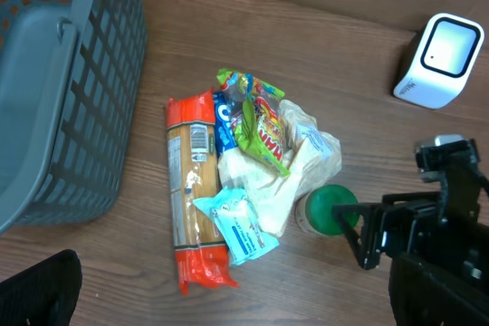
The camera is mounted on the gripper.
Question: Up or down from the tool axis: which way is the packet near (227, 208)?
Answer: down

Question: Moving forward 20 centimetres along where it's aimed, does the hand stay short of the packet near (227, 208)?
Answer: yep

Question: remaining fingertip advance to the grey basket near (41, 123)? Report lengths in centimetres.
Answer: 12.1 centimetres

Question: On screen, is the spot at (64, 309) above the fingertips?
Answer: nope

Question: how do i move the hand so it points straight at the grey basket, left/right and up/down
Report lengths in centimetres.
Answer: 13.0 centimetres to the left; 0.9 centimetres up

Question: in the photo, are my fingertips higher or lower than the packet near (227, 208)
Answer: lower

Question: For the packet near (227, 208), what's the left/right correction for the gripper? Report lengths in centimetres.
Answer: 0.5 centimetres to the left

